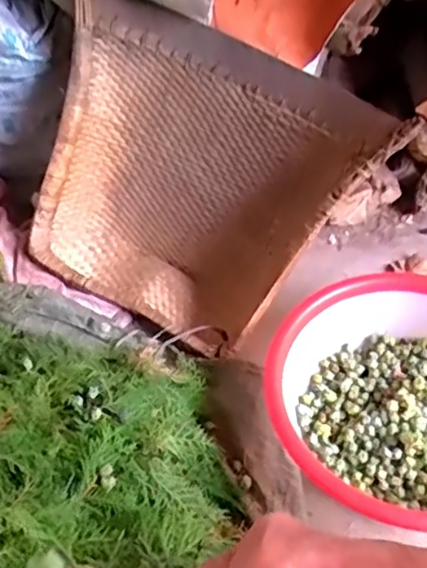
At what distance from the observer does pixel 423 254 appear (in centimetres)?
99.2

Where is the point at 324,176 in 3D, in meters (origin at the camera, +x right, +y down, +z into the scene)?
(0.150, -0.145, 0.818)

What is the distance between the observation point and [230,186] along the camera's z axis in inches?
36.00

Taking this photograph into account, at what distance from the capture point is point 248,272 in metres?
0.918

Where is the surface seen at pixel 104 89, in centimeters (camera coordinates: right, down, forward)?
(-15.6, -28.2, 90.8)

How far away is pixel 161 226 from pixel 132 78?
0.223 meters

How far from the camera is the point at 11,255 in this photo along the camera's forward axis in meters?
0.954

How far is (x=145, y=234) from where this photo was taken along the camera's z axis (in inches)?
39.07

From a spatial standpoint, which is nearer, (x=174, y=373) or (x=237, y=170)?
(x=174, y=373)

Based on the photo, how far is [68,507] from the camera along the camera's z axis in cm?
61.8

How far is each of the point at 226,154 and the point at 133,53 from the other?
19.0 cm

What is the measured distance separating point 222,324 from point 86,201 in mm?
287

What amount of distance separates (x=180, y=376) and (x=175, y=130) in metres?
0.369

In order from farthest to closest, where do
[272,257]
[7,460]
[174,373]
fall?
[272,257], [174,373], [7,460]

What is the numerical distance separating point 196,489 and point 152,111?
1.783 feet

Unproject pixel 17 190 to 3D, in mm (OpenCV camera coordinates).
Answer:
(-352, -169, 1139)

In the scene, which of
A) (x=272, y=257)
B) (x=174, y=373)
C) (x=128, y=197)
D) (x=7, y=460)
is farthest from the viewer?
(x=128, y=197)

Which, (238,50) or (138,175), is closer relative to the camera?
(238,50)

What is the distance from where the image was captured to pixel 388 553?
0.692ft

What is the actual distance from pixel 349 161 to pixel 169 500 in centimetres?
46.0

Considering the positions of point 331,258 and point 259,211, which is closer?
point 259,211

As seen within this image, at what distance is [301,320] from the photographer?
817 millimetres

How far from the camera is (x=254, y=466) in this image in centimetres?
75.3
